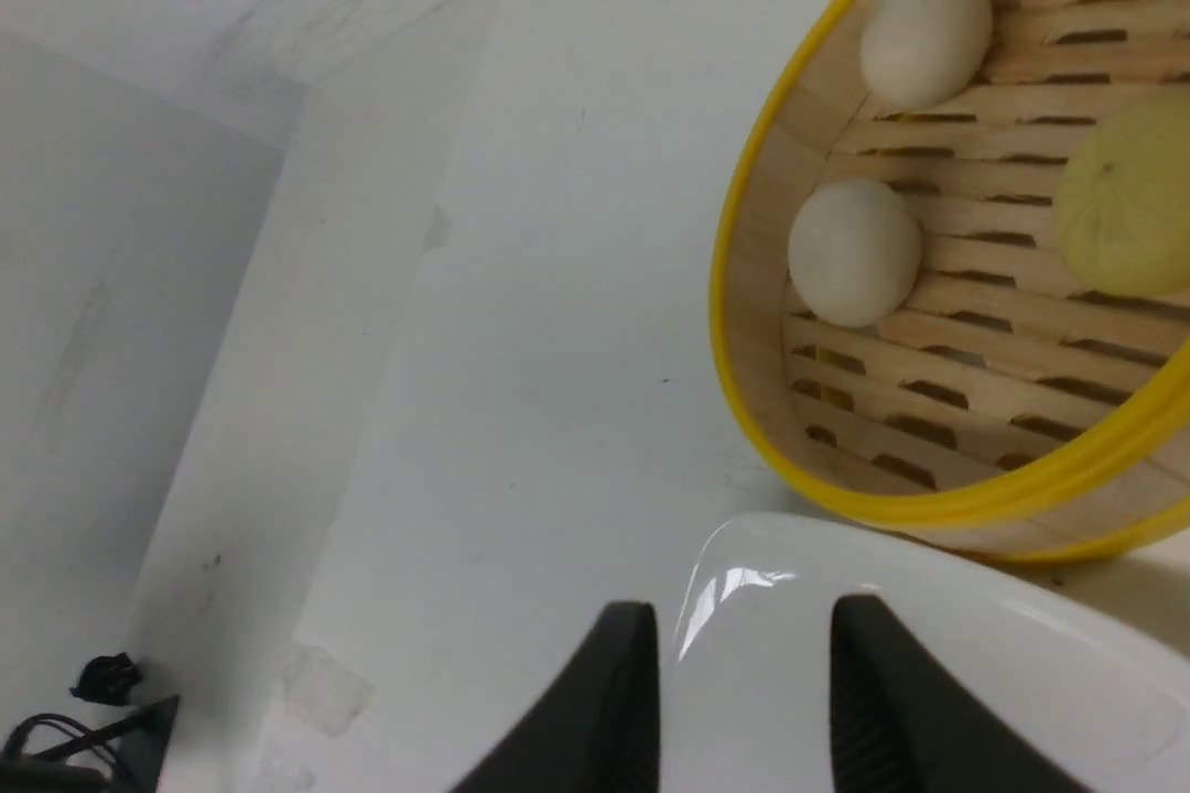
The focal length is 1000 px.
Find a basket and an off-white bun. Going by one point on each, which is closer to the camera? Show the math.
Basket: at (1035, 425), depth ≈ 31.2 cm
Off-white bun: at (853, 238), depth ≈ 35.1 cm
Compare the depths: 31.2 < 35.1
Closer: basket
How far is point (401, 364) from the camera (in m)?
0.817
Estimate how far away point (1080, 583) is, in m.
0.315
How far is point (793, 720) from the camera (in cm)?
37.9
